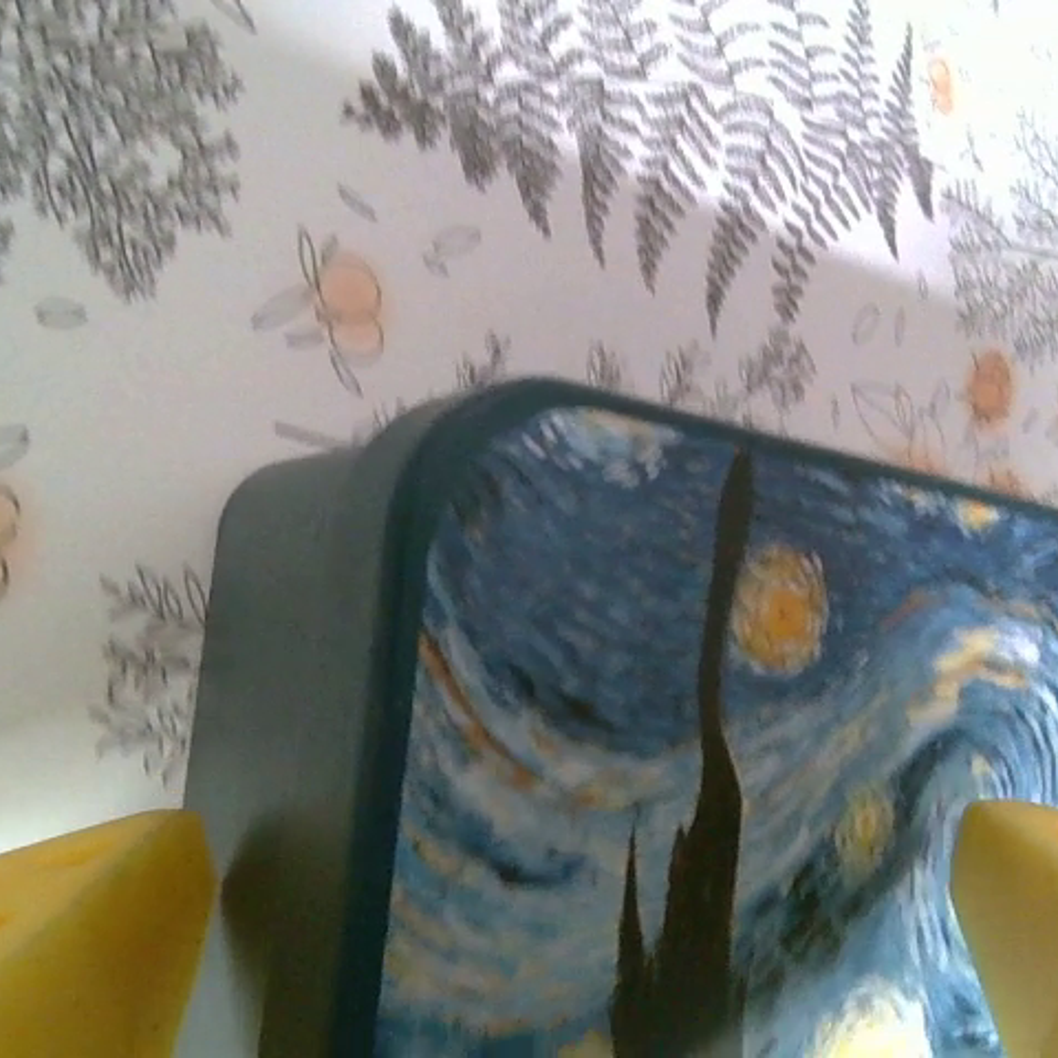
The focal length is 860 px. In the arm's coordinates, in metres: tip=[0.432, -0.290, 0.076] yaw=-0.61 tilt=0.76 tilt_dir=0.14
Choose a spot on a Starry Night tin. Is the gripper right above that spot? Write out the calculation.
Starry Night tin: at (609, 706)
Spot straight below the gripper: (581, 844)
Error right in the image ≈ -0.011 m (measured in the arm's xy plane; from this camera angle, the point appears right of the landing spot)
Error up in the image ≈ 0.019 m
Image right, in the arm's axes = (cos(yaw), sin(yaw)) = (cos(-0.61), sin(-0.61)) = (0.820, -0.573)
Image up, in the arm's axes = (-sin(yaw), cos(yaw)) = (0.573, 0.820)
Move = error right · image right + error up · image up = -0.011 · (0.820, -0.573) + 0.019 · (0.573, 0.820) = (0.002, 0.022) m
Target = tip + move = (0.432, -0.290) + (0.002, 0.022) = (0.434, -0.268) m
Distance to move = √(0.002² + 0.022²) = 0.022 m
Lined up (within 0.02 m)? 0.022 ≥ 0.02, so no
